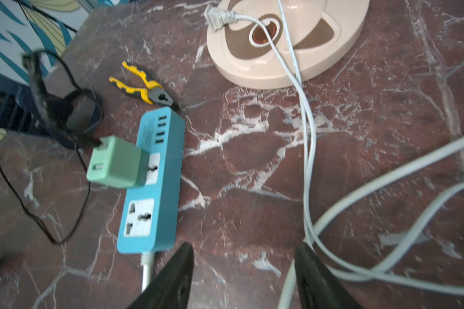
From the fingertips, the distance to the light blue power strip seen at (x=148, y=223) comes to 129 mm.
Distance from the claw tips to the green adapter seen at (x=117, y=169) is estimated at 145 mm.
The approach-axis offset between the TCP and the plug seen at (x=219, y=17) is 237 mm.
